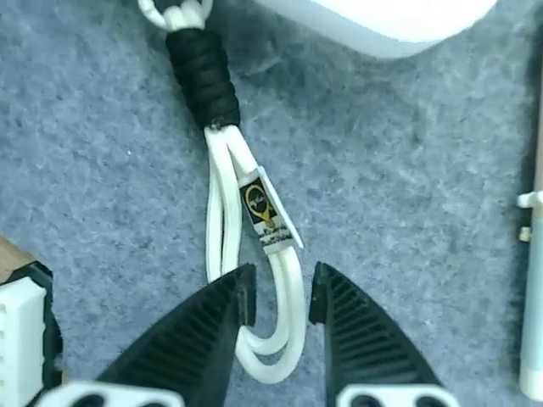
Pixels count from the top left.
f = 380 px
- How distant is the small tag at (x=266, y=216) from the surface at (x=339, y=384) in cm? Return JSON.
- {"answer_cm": 6.1}
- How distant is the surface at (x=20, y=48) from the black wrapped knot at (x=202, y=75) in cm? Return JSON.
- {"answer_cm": 7.0}
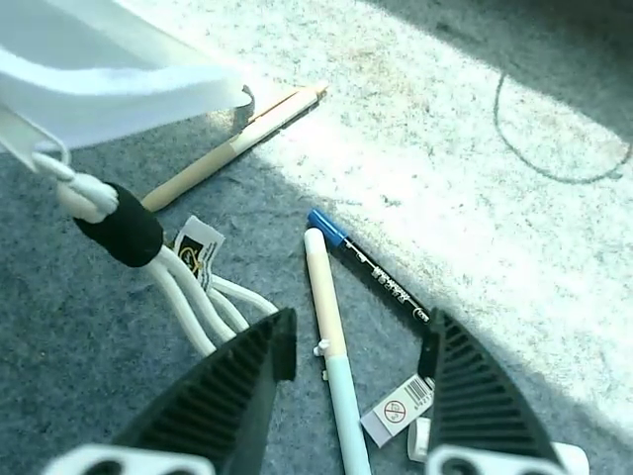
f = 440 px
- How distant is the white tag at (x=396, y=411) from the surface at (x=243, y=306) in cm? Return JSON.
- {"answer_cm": 9.3}
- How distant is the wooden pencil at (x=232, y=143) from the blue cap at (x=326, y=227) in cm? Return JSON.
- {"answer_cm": 7.6}
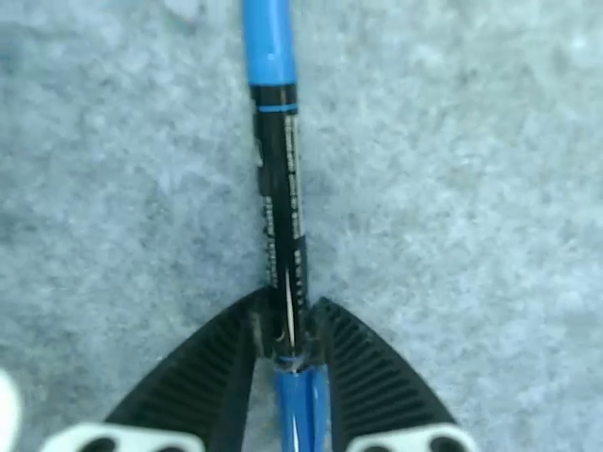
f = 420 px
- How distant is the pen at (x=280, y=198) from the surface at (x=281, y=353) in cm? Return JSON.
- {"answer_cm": 4.3}
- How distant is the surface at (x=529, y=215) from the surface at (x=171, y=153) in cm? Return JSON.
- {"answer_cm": 8.7}
